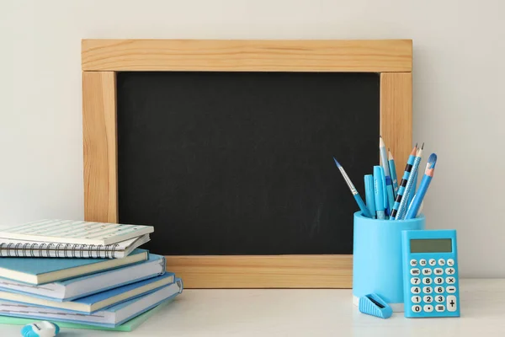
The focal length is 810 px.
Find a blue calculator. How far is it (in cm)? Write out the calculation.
Location: (430, 273)
Endpoints: (427, 230), (433, 316)
Size in the image = √((433 − 427)² + (316 − 230)²) = 86 px
Physical size ≈ 9.0 cm
Depth = focal length × physical size / size in the image = 810 × 9.0 / 86 = 84.8 cm
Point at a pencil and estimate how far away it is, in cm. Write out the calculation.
Location: (386, 177)
Endpoints: (381, 136), (390, 211)
Size in the image = √((390 − 381)² + (211 − 136)²) = 76 px
Physical size ≈ 8.4 cm
Depth = focal length × physical size / size in the image = 810 × 8.4 / 76 = 89.5 cm
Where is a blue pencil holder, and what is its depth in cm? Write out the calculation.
Location: (380, 258)
Endpoints: (377, 294), (383, 220)
Size in the image = √((383 − 377)² + (294 − 220)²) = 74 px
Physical size ≈ 8.0 cm
Depth = focal length × physical size / size in the image = 810 × 8.0 / 74 = 87.6 cm
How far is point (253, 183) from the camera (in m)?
0.97
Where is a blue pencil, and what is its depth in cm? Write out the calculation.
Location: (404, 182)
Endpoints: (391, 219), (416, 144)
Size in the image = √((416 − 391)² + (219 − 144)²) = 79 px
Physical size ≈ 8.6 cm
Depth = focal length × physical size / size in the image = 810 × 8.6 / 79 = 88.2 cm
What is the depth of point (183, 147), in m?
0.97
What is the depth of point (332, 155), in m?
0.96
